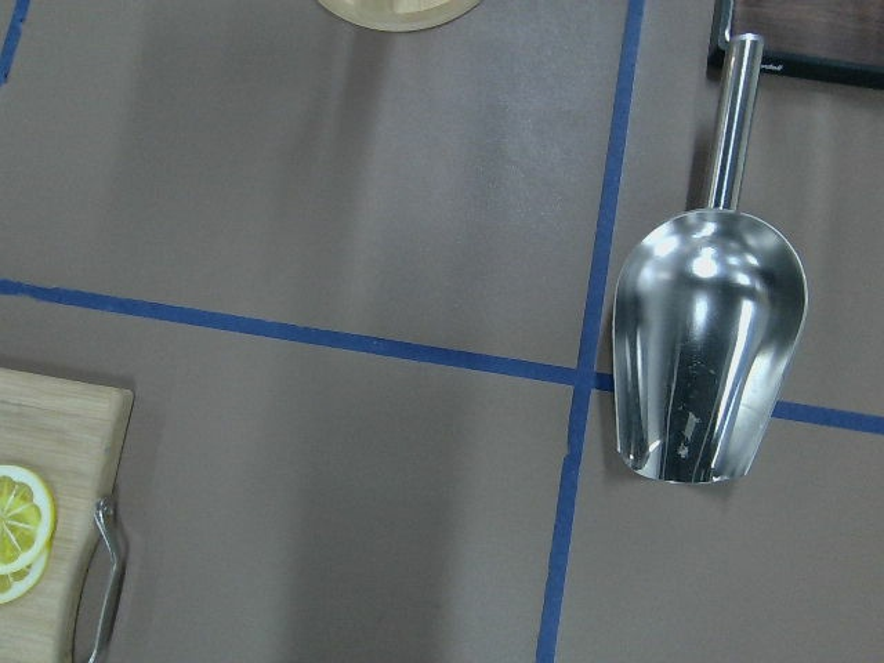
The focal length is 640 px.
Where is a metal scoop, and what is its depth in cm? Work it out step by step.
Location: (710, 303)
Endpoints: (646, 237), (805, 290)
Size in pixels = √((805 - 646)² + (290 - 237)²) = 168 px
Physical size ≈ 8.5 cm
Distance from the camera = focal length × physical size / size in pixels = 640 × 8.5 / 168 = 32.4 cm
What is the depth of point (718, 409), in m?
0.330
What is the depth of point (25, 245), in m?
0.398
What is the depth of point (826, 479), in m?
0.354
